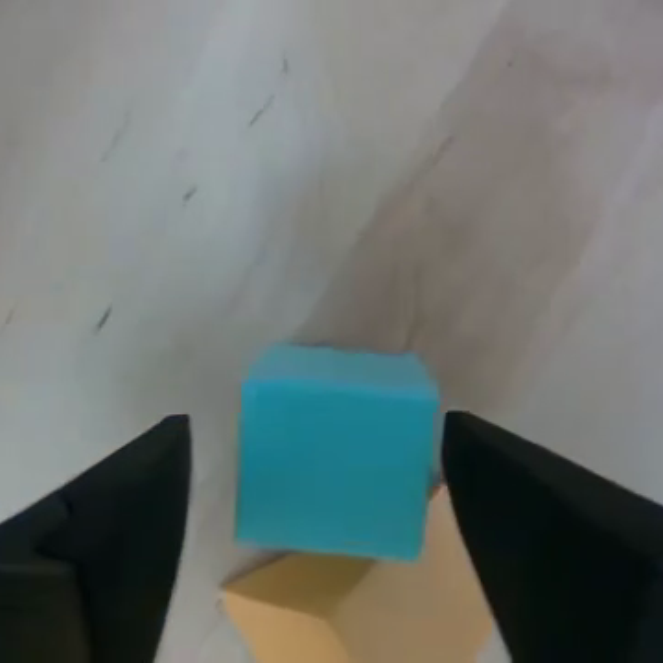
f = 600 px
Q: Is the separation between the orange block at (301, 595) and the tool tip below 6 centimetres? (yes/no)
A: yes
